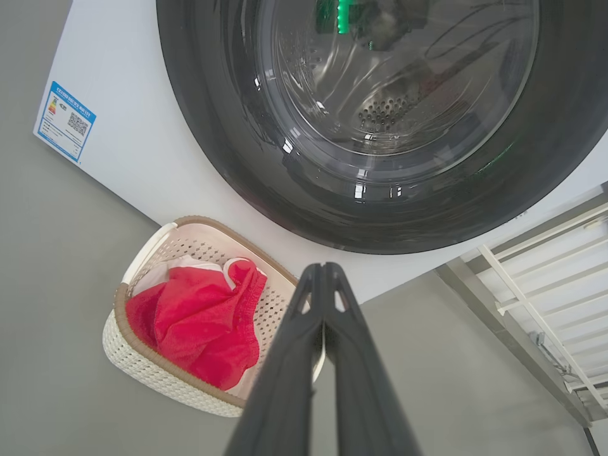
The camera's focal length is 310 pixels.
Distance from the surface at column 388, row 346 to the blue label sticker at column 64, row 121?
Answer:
40.5 in.
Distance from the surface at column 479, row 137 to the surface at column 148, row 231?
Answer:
22.1 in.
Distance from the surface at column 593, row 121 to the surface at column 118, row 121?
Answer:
23.9 in.
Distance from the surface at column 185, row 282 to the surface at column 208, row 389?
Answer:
6.3 in.
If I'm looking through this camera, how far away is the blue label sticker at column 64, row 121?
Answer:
19.2 in.
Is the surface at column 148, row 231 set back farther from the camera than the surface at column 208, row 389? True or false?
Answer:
True.
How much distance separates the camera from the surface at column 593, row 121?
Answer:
11.7 in.
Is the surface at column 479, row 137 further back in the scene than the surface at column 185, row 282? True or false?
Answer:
False.
